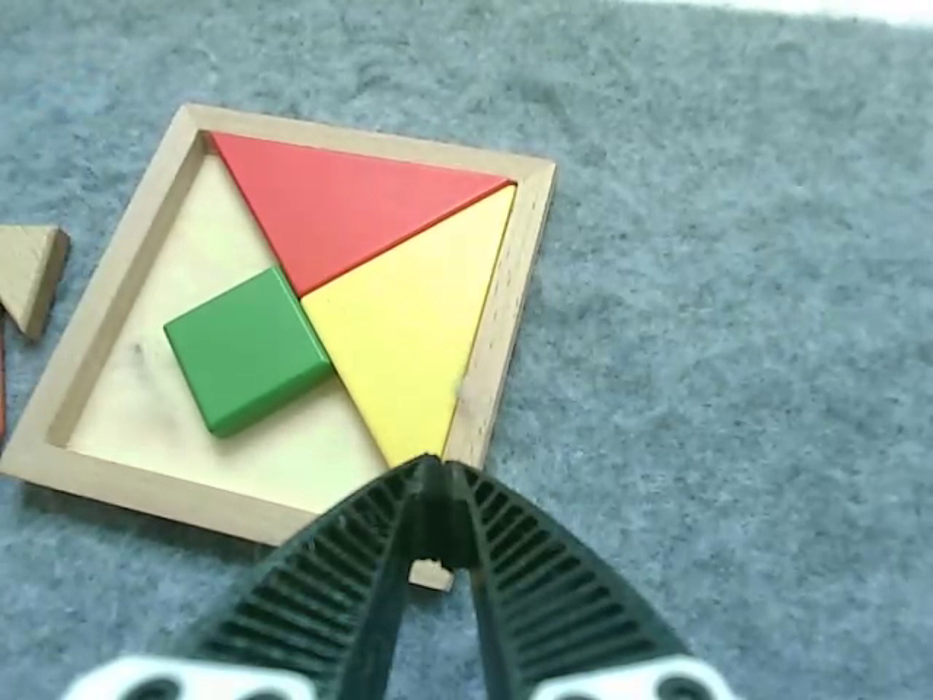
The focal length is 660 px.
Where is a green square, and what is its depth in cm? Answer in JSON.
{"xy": [245, 349], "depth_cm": 17.1}
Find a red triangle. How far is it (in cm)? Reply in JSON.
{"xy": [343, 197], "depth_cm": 18.8}
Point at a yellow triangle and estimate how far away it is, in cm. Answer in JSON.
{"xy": [410, 336], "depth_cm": 17.0}
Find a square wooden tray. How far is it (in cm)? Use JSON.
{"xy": [521, 285], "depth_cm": 17.4}
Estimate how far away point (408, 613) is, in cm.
15.1
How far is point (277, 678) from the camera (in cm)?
7.5
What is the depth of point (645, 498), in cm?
15.6
